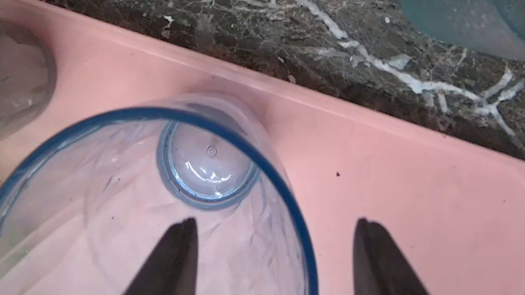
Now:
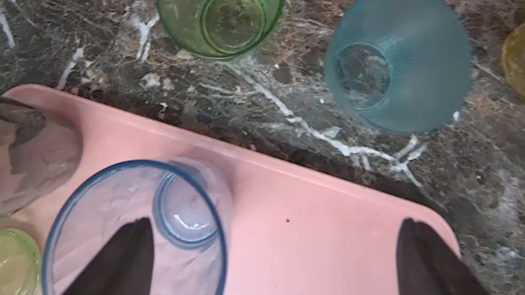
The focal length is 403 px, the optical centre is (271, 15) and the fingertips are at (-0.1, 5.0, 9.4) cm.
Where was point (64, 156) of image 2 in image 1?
[28, 85]
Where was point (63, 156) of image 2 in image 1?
[27, 85]
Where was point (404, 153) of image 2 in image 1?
[495, 92]
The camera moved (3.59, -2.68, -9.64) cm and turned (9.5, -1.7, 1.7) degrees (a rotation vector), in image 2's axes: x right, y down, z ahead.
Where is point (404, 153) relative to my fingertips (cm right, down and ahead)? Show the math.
Same point in image 1: (495, 92)
Lens distortion: small
Without the rotation = (495, 92) rotated by (-9.5, 1.7, -1.7) degrees = (525, 159)
Shift in x = 525 - 404 = 121 px
Pixels from centre = 525 - 271 = 254 px
Depth = (focal length * move right - pixels from centre * move ahead) / shift = (403 * 3.59 - 254 * (-9.64)) / 121 = (1446.77 - (-2448.56)) / 121 = 3895.33 / 121 = 32.2 cm
Right of the camera ≈ 10.7 cm
Down from the camera ≈ 10.3 cm
Offset = (right, down, depth) - fingertips = (10.7, 10.3, 32.2) - (-0.1, 5.0, 9.4) = (10.8, 5.3, 22.8) cm
Would closing now pinch that exact spot? no
